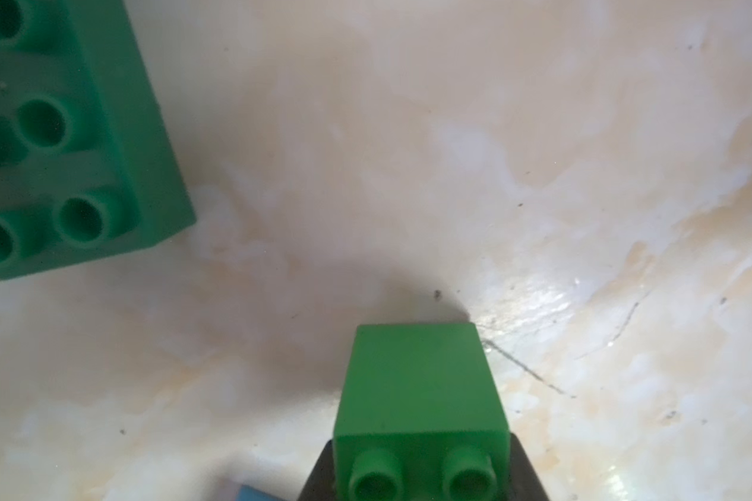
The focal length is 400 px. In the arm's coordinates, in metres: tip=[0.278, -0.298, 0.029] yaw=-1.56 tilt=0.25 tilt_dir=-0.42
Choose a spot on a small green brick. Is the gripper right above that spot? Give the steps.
Small green brick: at (419, 383)
Going straight down, the gripper lands at: (412, 465)
Gap right in the picture ≈ 0.000 m
Gap up in the picture ≈ 0.026 m
Picture right, in the arm's axes = (cos(yaw), sin(yaw)) = (cos(-1.56), sin(-1.56)) = (0.011, -1.000)
Picture up, in the arm's axes = (-sin(yaw), cos(yaw)) = (1.000, 0.011)
Move = gap right * picture right + gap up * picture up = 0.000 * (0.011, -1.000) + 0.026 * (1.000, 0.011) = (0.026, 0.000) m
Target = tip + move = (0.278, -0.298) + (0.026, 0.000) = (0.304, -0.298) m
Distance to move = sqrt(0.026^2 + 0.000^2) = 0.026 m
Lined up (within 0.02 m)? 0.026 >= 0.02, so no
